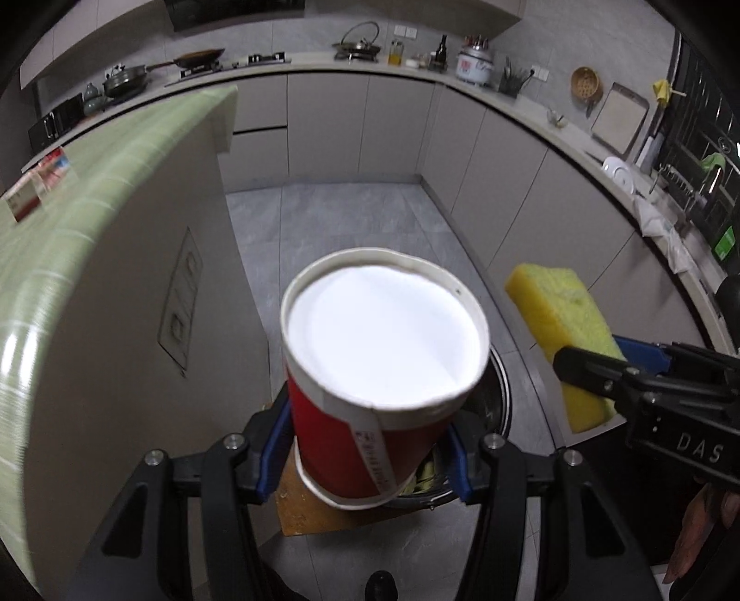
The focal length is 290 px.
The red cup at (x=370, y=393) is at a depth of 5.7 cm.
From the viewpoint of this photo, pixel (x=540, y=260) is 87.4 cm away.
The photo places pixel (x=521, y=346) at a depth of 107.1 cm.
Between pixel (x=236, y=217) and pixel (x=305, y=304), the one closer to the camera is pixel (x=305, y=304).
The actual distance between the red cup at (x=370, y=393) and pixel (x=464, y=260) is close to 147.2 cm.
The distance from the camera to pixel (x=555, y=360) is 11.6 cm.
